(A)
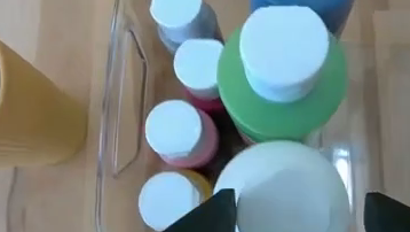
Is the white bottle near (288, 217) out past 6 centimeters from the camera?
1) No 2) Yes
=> 2
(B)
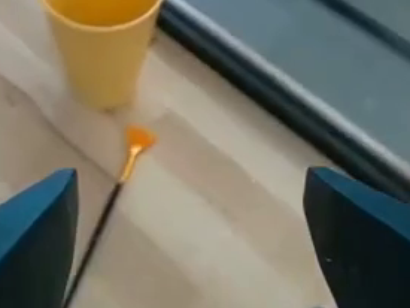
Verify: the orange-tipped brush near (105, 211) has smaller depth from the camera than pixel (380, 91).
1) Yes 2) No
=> 1
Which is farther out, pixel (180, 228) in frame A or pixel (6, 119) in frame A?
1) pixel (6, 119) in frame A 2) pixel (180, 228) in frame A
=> 1
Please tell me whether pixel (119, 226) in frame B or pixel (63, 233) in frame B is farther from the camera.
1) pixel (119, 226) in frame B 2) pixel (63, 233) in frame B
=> 1
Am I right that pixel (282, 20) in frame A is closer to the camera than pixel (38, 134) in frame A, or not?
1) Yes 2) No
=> 1
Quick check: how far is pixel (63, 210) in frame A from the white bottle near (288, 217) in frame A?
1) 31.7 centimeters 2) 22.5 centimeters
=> 2
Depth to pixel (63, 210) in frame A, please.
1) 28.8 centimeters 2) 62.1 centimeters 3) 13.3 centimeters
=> 1
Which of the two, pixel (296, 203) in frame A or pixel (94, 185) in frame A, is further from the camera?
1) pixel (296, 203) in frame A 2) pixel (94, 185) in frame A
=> 2
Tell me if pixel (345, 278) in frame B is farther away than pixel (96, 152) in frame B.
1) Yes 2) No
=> 2
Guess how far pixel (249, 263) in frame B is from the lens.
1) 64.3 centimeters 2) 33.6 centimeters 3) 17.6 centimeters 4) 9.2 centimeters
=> 2
